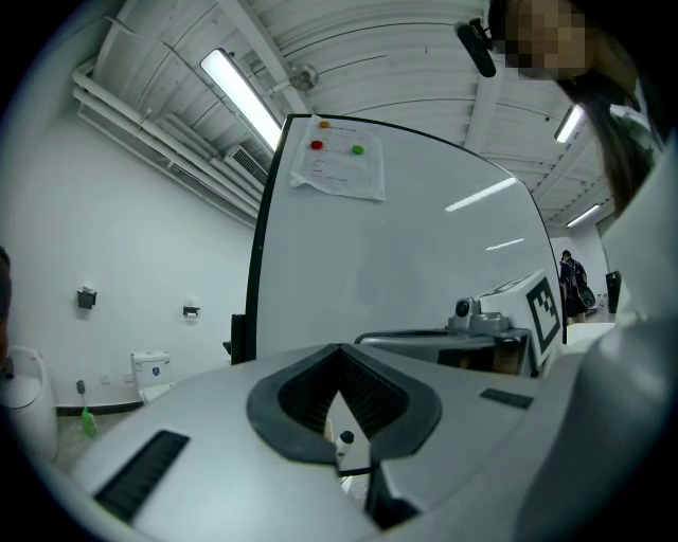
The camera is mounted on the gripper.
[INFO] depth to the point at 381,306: 265 millimeters
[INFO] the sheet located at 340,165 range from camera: 327 millimeters
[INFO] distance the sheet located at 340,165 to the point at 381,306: 315 millimeters
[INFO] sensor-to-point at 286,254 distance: 265 millimeters
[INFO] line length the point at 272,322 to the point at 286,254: 115 millimeters
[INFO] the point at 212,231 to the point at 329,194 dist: 2334 millimeters
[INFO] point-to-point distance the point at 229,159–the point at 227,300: 1850 millimeters
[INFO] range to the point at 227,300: 2030 millimeters
